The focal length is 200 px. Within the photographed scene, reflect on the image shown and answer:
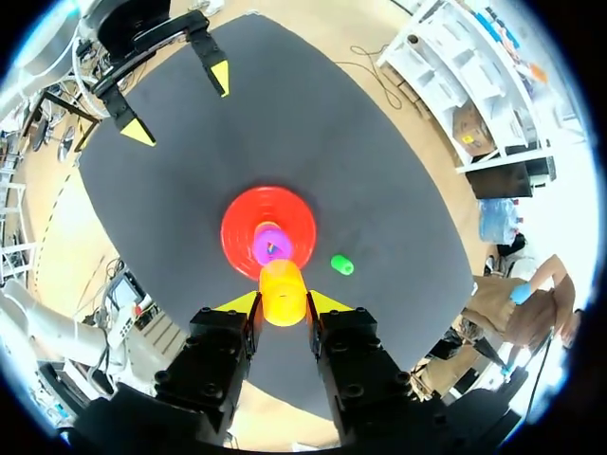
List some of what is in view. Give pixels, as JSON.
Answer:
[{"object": "orange cylinder", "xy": [283, 293]}]

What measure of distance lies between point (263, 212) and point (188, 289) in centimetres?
22.2

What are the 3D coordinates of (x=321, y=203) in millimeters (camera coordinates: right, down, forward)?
(56, -34, 379)

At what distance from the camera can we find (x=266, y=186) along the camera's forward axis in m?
0.364

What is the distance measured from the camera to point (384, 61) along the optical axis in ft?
3.506

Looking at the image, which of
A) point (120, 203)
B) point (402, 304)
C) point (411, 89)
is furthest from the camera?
point (411, 89)

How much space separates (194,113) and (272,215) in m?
0.274

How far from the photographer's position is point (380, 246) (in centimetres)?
39.9

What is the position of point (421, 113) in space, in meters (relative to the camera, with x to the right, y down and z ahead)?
(1.002, -0.835, 1.140)

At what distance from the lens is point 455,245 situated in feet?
1.432

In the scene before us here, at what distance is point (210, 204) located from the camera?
1.155ft

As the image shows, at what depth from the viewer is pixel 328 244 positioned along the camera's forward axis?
38.4 centimetres

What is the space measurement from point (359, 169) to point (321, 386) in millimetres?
554

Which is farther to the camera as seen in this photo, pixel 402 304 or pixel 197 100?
pixel 402 304

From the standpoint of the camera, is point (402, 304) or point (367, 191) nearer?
point (367, 191)

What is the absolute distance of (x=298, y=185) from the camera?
1.220ft

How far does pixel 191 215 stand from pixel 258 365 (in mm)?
367

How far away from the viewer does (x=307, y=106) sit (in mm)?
367
